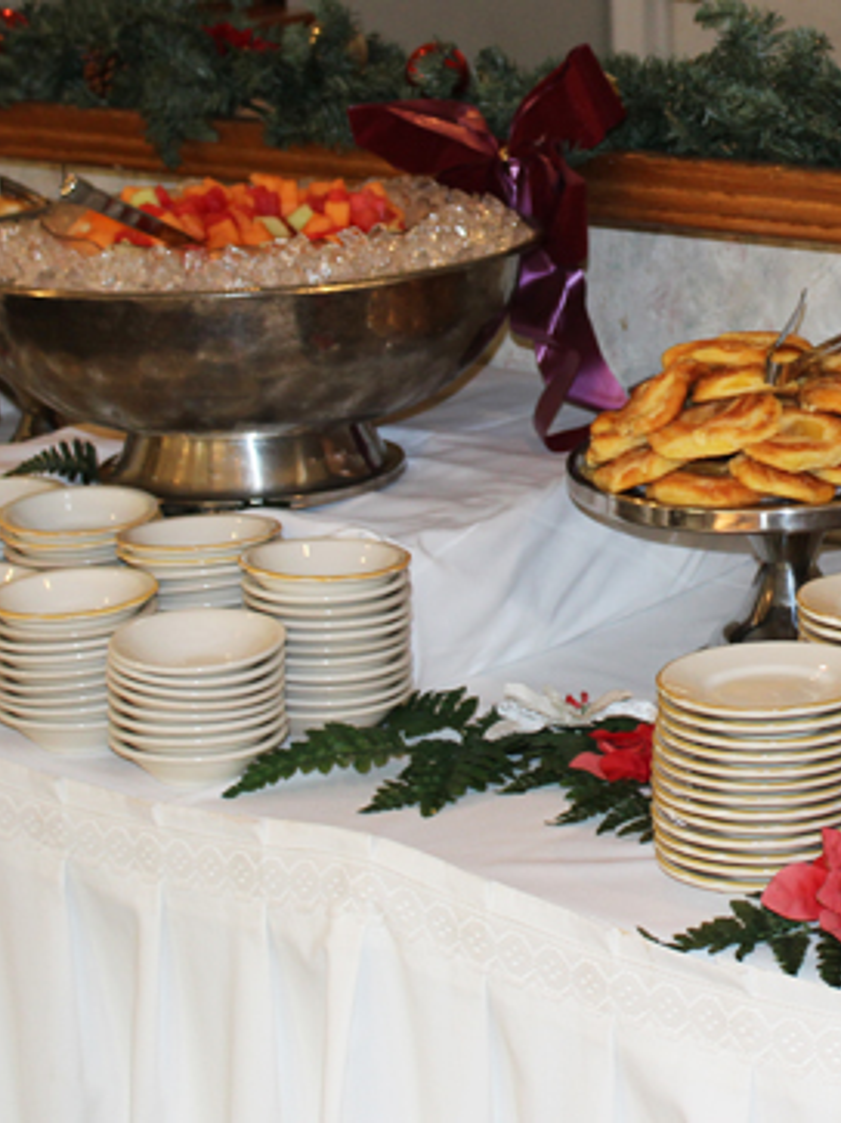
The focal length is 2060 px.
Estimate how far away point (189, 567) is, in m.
1.579
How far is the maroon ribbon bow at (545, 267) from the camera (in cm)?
189.2
